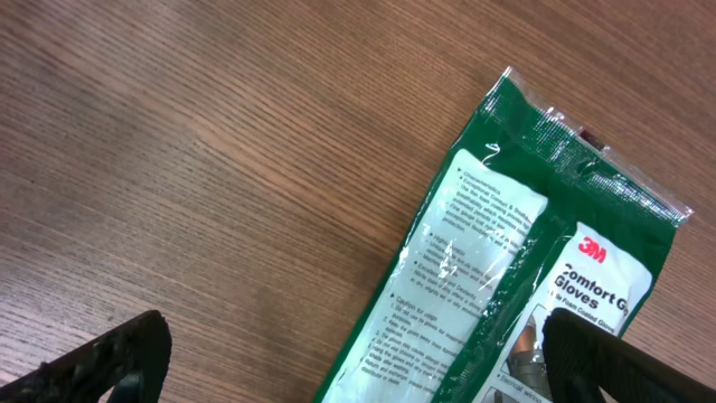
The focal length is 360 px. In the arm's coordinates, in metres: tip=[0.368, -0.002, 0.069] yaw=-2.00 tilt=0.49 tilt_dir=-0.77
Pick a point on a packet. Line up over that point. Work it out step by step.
Packet: at (545, 225)
Where the gripper would land: (327, 272)
Offset right in the image: about 0.108 m
Offset up in the image: about 0.023 m
Image right, in the arm's axes = (cos(yaw), sin(yaw)) = (cos(-2.00), sin(-2.00)) = (-0.416, -0.909)
Image up, in the arm's axes = (-sin(yaw), cos(yaw)) = (0.909, -0.416)
Move = offset right * image right + offset up * image up = 0.108 * (-0.416, -0.909) + 0.023 * (0.909, -0.416) = (-0.024, -0.108) m
New position = tip + move = (0.368, -0.002) + (-0.024, -0.108) = (0.344, -0.110) m
Length of the move = sqrt((-0.024)^2 + (-0.108)^2) = 0.111 m
Lined up already (within 0.02 m)? 0.111 >= 0.02, so no
